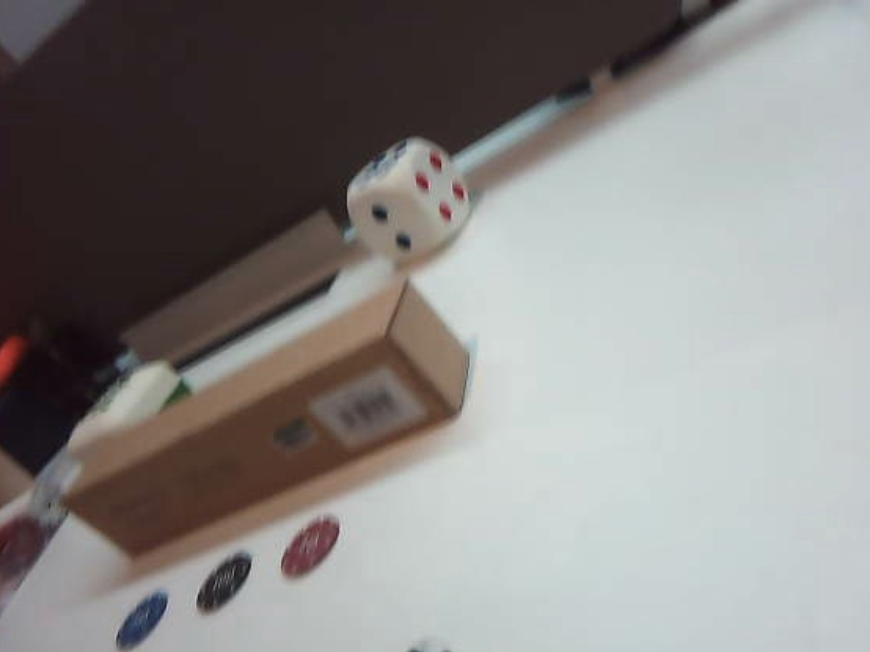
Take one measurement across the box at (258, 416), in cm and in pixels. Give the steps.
Real size ≈ 8.2 cm
Edges: (235, 372), (294, 483)
Apparent size = √((294 − 235)² + (483 − 372)²) = 126 px
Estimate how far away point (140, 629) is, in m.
0.430
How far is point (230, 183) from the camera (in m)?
0.796
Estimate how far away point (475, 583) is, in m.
0.296
